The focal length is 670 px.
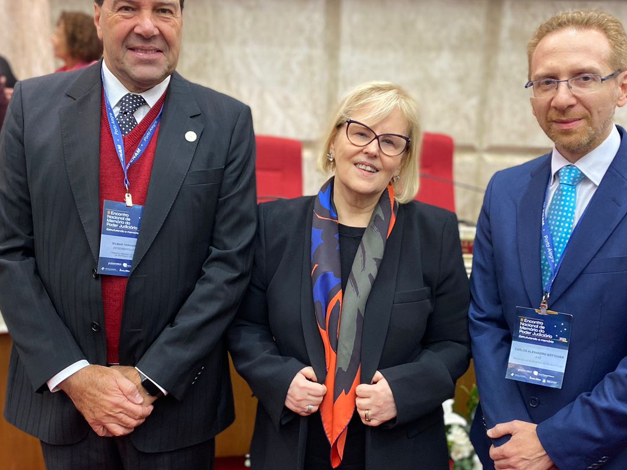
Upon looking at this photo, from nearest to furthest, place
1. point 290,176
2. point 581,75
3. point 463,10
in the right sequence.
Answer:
1. point 581,75
2. point 290,176
3. point 463,10

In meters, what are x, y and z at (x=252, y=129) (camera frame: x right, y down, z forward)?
(-0.13, -0.21, 1.38)

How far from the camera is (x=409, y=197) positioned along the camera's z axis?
137cm

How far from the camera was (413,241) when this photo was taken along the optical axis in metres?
1.32

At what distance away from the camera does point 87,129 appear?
1.26 metres

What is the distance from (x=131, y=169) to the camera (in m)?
1.27

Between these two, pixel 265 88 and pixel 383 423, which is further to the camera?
pixel 265 88

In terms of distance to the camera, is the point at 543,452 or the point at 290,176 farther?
the point at 290,176

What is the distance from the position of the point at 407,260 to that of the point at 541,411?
1.20 ft

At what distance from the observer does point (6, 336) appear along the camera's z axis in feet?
6.34

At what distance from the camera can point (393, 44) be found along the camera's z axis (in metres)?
4.08

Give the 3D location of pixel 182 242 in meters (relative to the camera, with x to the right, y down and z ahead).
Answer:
(-0.25, 0.01, 1.27)

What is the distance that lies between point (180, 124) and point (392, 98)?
0.41m

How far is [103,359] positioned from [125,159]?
39cm

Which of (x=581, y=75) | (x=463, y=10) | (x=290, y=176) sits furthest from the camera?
(x=463, y=10)

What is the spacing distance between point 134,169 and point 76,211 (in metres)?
0.13

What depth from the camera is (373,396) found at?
3.95 feet

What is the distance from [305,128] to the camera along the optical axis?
166 inches

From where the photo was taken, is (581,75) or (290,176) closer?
(581,75)

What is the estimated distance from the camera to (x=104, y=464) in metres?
1.31

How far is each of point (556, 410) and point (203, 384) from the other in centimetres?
67

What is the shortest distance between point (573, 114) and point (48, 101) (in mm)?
963

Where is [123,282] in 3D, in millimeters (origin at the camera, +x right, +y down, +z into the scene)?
(-360, 91, 1259)
